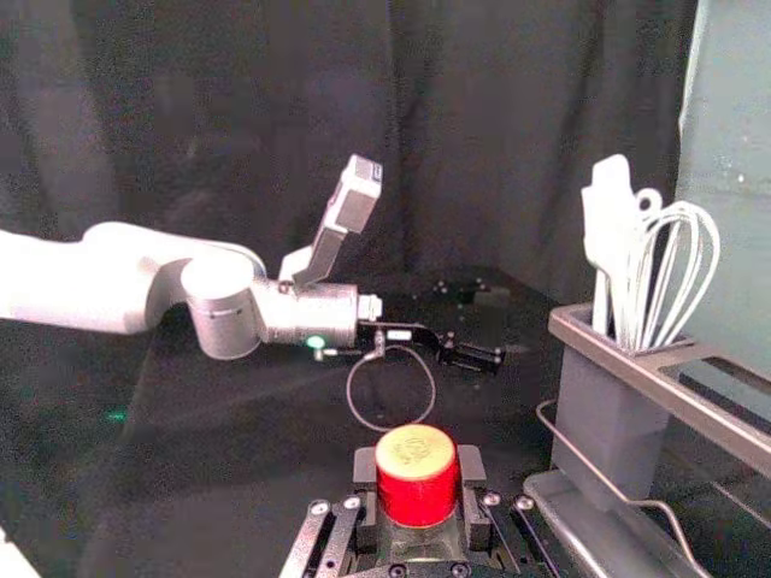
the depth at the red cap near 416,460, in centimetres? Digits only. 14.1
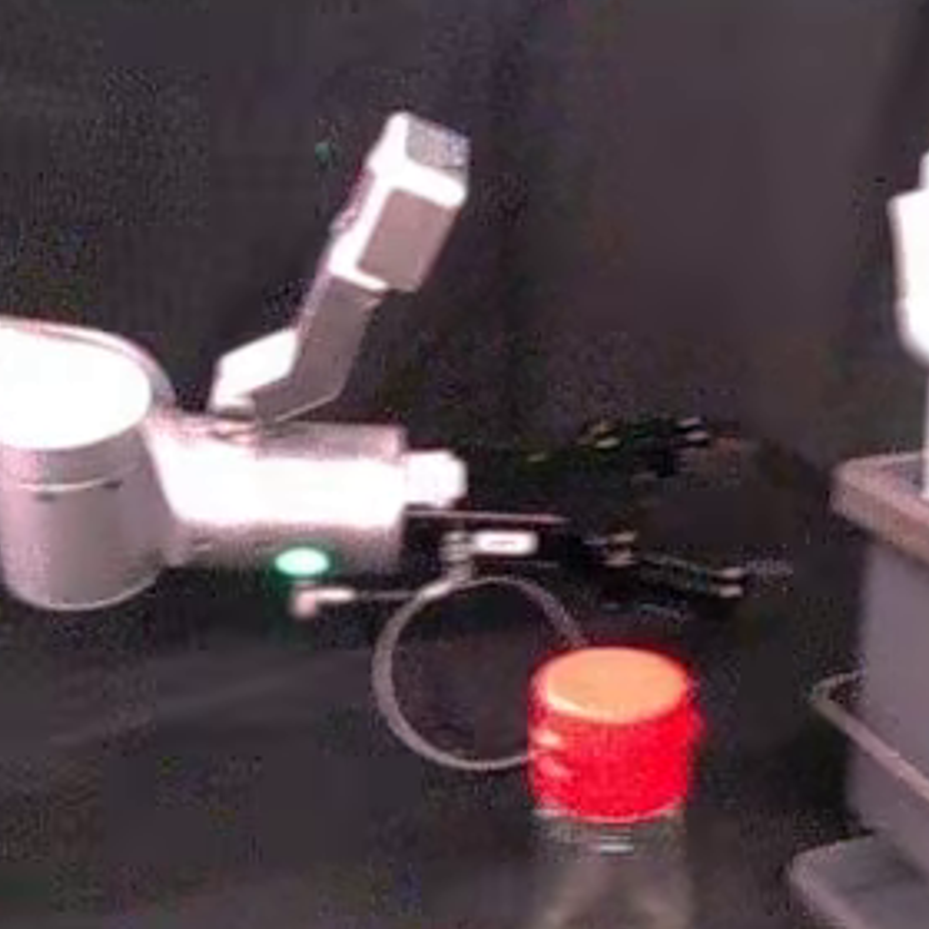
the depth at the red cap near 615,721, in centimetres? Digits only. 23.7
